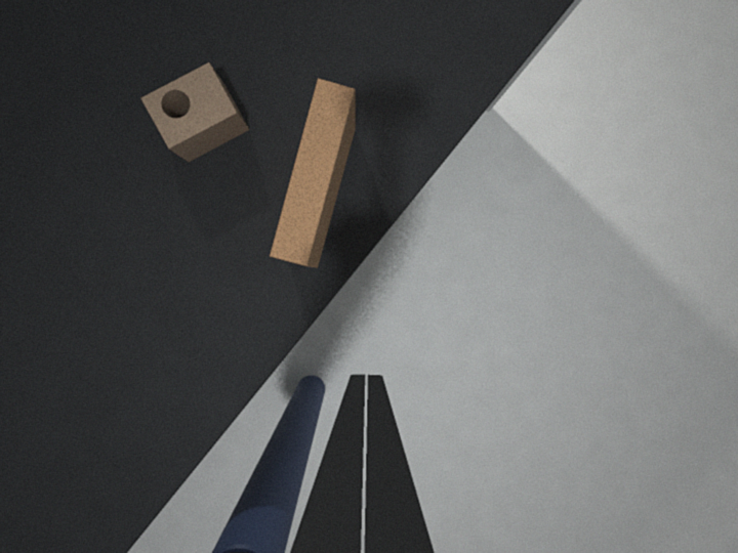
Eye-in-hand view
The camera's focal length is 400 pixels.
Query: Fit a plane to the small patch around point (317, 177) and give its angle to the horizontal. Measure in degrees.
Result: 0
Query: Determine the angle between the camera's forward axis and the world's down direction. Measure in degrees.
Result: 2
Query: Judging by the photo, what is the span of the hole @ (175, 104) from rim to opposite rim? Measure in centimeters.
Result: 3
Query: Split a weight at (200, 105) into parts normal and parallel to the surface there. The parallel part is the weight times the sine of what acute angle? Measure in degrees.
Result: 0
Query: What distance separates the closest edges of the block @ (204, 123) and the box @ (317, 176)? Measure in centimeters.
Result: 9
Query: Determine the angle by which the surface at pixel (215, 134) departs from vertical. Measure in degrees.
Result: 0
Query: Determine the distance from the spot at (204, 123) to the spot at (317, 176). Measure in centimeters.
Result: 16
